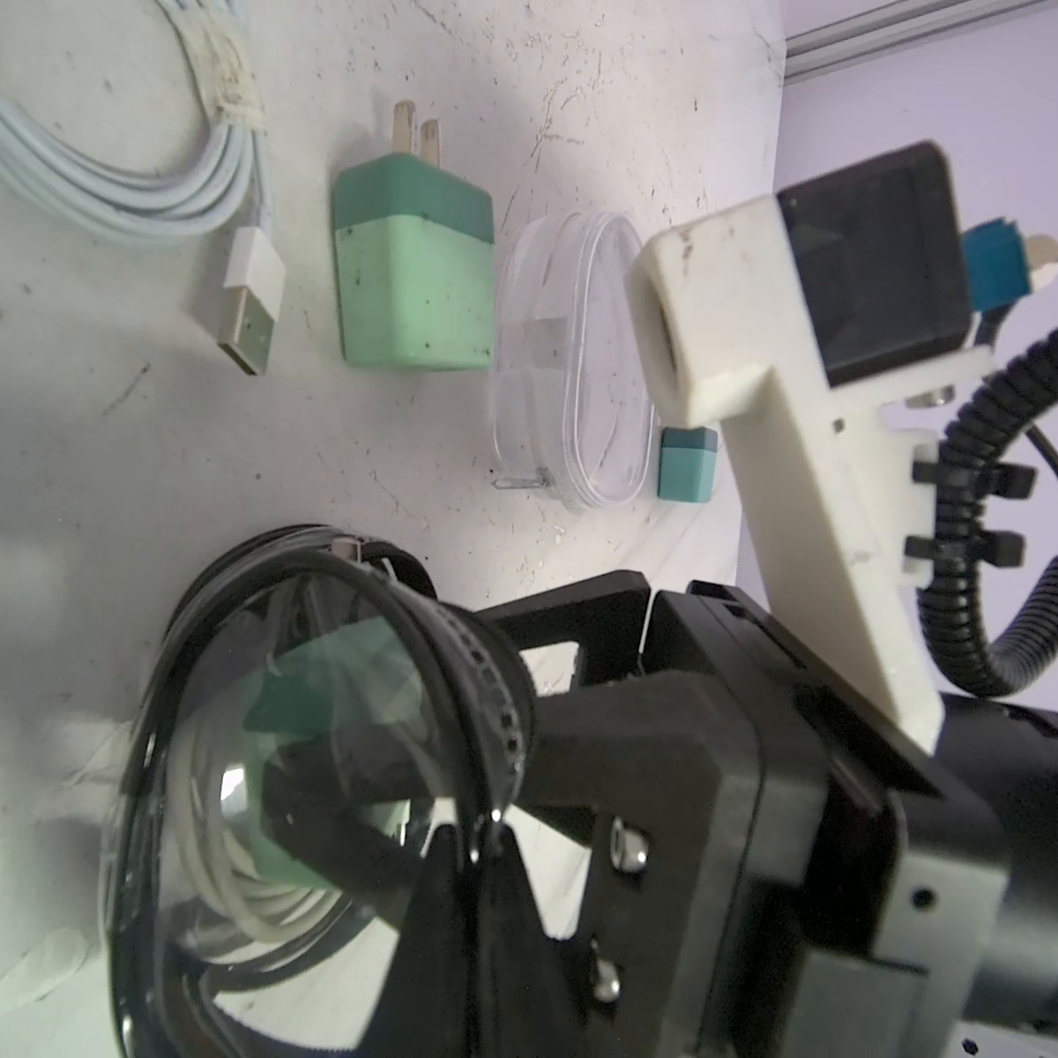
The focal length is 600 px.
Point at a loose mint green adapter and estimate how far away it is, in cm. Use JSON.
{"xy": [414, 265], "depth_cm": 14.3}
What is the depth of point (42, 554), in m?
0.11
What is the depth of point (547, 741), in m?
0.09
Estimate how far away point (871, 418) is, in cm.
10.2
